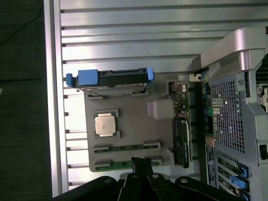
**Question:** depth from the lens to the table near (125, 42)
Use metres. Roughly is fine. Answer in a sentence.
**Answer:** The table near (125, 42) appears at a camera distance of 0.39 m.

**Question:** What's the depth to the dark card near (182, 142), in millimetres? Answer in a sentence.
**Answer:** The range from the camera to the dark card near (182, 142) is 304 mm.

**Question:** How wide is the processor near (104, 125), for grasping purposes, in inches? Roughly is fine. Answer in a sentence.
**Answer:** The true width of the processor near (104, 125) is 2 in.

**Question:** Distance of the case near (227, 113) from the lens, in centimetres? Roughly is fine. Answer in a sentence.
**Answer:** The case near (227, 113) has a depth from the camera of 28 cm.

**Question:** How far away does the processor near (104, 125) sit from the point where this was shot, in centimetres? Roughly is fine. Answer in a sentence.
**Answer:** The distance from the camera to the processor near (104, 125) is 36 cm.

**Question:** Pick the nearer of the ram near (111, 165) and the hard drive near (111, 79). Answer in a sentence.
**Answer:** Measured from the camera, the closer of the ram near (111, 165) and the hard drive near (111, 79) is the hard drive.

